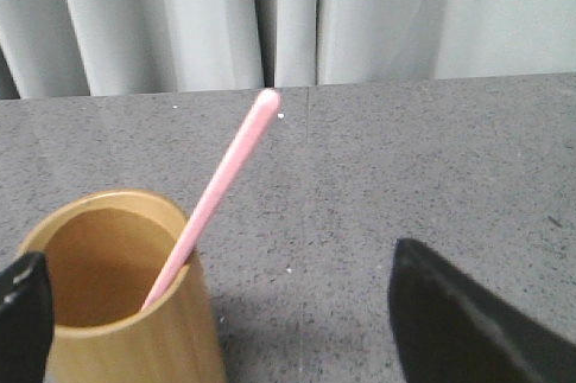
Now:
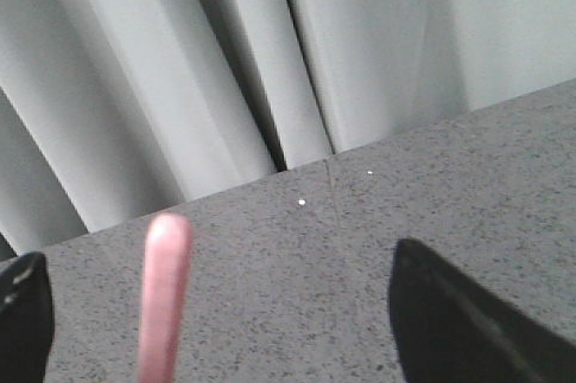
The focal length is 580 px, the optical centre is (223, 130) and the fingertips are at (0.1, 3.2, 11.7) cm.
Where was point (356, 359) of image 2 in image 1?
[296, 234]
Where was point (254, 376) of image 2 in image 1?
[217, 230]
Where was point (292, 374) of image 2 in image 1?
[246, 234]
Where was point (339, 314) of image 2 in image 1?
[290, 202]
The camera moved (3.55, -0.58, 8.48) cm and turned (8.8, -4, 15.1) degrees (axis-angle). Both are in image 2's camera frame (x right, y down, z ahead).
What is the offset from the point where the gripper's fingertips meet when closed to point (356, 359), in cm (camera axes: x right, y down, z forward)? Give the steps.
In image 1: (296, 234)
Lens distortion: small
Corrected for the turn = (296, 234) rotated by (-8.8, 4, -15.1) degrees = (379, 301)
Parallax in y = 301 - 359 = -58 px
Pixels from centre = 301 - 130 = 171 px
Depth = (focal length * move down - pixels from centre * move ahead) / parallax = (580 * (-0.58) - 171 * 8.48) / (-58) = (-336.4 - 1450.08) / (-58) = -1786.48 / (-58) = 30.8 cm
Right of the camera = (x - centre x) * depth / focal length = (356 - 223) * 30.8 / 580 = 7.1 cm
Down from the camera = (y - centre y) * depth / focal length = (359 - 130) * 30.8 / 580 = 12.2 cm
From the fingertips = (right, down, depth) - fingertips = (7.1, 12.2, 30.8) - (0.1, 3.2, 11.7) = (7.0, 9.0, 19.1) cm
Between the fingers? no
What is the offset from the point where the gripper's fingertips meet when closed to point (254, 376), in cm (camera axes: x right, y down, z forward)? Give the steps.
In image 1: (217, 230)
Lens distortion: small
Corrected for the turn = (217, 230) rotated by (-8.8, 4, -15.1) degrees = (297, 317)
Parallax in y = 317 - 376 = -59 px
Pixels from centre = 317 - 130 = 187 px
Depth = (focal length * move down - pixels from centre * move ahead) / parallax = (580 * (-0.58) - 187 * 8.48) / (-59) = (-336.4 - 1585.76) / (-59) = -1922.16 / (-59) = 32.6 cm
Right of the camera = (x - centre x) * depth / focal length = (254 - 223) * 32.6 / 580 = 1.7 cm
Down from the camera = (y - centre y) * depth / focal length = (376 - 130) * 32.6 / 580 = 13.8 cm
From the fingertips = (right, down, depth) - fingertips = (1.7, 13.8, 32.6) - (0.1, 3.2, 11.7) = (1.6, 10.6, 20.9) cm
Between the fingers? no
